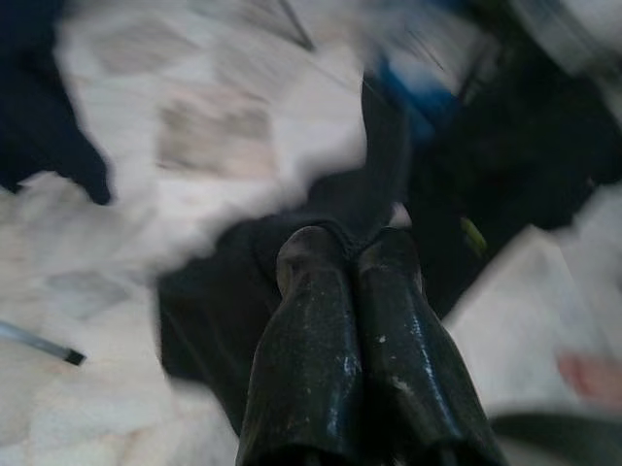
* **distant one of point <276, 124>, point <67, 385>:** Point <276, 124>.
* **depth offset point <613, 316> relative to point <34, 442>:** 16.0 centimeters.
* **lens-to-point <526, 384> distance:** 80.2 centimeters.
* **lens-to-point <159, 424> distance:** 73.4 centimeters.
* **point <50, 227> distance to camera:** 89.9 centimeters.
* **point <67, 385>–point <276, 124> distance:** 77.0 centimeters.
